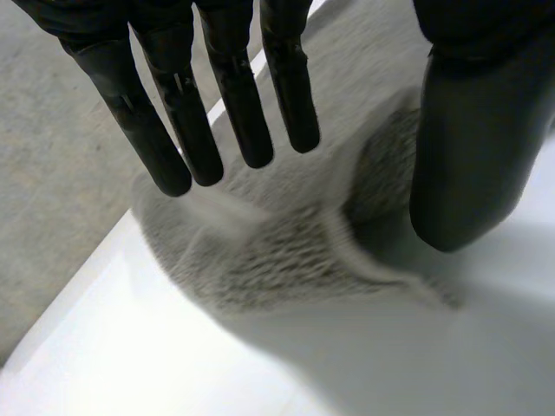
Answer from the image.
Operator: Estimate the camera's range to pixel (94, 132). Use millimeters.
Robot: The camera is 555 millimeters from pixel (94, 132).
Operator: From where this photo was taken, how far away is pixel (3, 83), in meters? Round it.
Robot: Roughly 0.49 meters.
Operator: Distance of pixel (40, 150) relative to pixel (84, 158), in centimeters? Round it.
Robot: ~6 centimeters
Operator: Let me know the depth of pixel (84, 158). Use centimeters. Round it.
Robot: 55 centimeters.
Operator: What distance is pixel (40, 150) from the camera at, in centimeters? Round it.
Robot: Its depth is about 52 centimeters.
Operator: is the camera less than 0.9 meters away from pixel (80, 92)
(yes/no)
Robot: Yes
